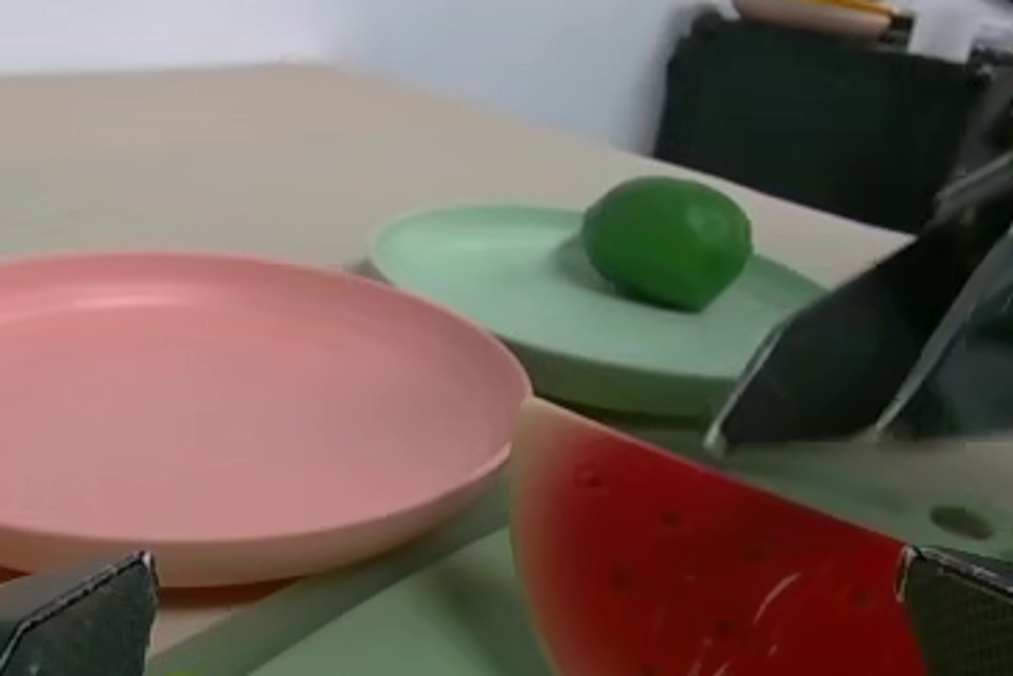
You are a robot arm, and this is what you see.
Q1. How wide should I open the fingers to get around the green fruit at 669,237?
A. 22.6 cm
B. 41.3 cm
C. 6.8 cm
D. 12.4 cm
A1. C

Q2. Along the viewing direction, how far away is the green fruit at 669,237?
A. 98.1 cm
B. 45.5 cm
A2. B

